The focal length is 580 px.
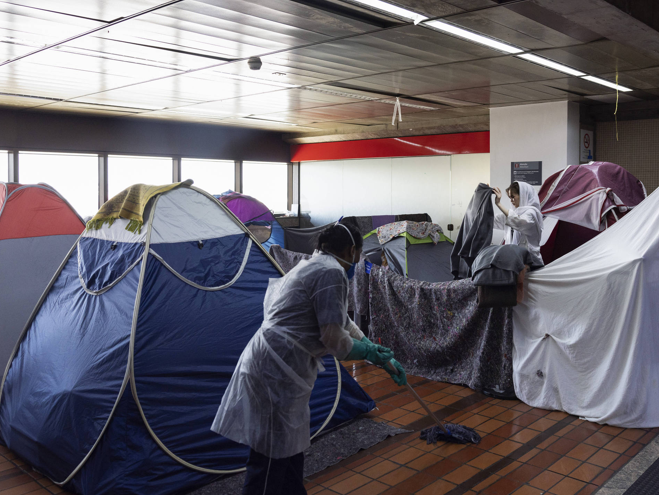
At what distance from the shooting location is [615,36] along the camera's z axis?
3.29 meters

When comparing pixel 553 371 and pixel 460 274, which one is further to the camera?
pixel 460 274

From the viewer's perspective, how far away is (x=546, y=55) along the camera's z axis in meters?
4.30

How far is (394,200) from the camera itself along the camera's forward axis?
9.14m

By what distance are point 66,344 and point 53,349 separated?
116 millimetres

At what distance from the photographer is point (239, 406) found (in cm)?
230

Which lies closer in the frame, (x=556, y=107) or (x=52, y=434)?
(x=52, y=434)

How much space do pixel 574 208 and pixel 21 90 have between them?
18.5 feet

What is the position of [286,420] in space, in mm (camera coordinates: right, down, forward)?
(-165, 662, 2251)

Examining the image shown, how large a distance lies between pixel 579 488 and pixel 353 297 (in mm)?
2767

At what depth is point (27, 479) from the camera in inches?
123

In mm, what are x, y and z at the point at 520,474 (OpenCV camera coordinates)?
(990, 1174, 2997)

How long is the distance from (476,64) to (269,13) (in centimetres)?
196

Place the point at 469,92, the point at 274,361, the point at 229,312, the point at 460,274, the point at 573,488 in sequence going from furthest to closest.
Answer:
the point at 469,92 → the point at 460,274 → the point at 229,312 → the point at 573,488 → the point at 274,361

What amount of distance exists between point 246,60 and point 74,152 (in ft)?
15.1

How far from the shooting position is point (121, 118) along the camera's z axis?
28.2 ft

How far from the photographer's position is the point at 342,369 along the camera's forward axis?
3.75m

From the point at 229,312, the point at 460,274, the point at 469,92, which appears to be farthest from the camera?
the point at 469,92

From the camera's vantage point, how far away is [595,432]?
347cm

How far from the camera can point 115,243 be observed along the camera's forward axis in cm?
350

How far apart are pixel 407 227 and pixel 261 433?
380cm

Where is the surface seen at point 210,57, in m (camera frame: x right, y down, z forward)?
(-0.91, -1.46, 4.52)

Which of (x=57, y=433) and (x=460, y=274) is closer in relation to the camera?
(x=57, y=433)
